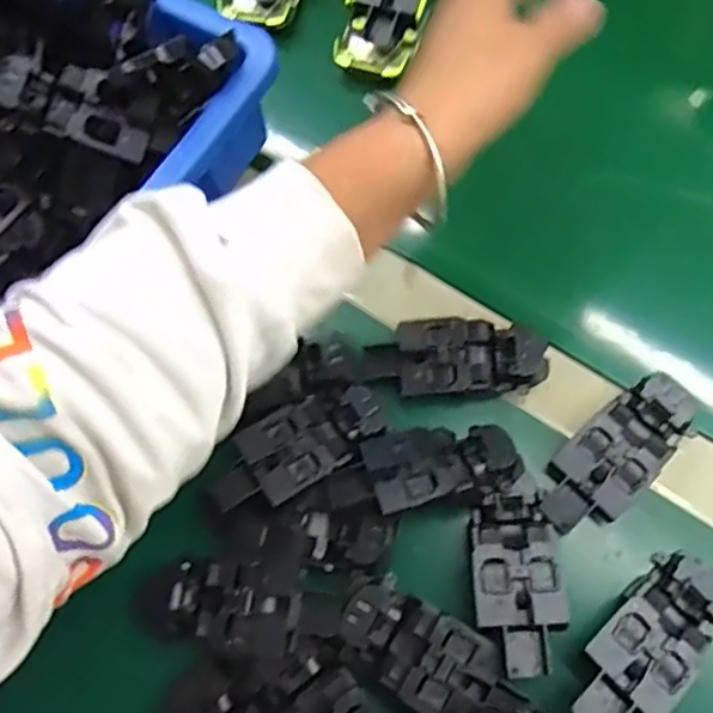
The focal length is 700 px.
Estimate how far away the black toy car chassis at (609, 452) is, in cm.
36.8
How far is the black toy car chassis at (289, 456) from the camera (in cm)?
36.7
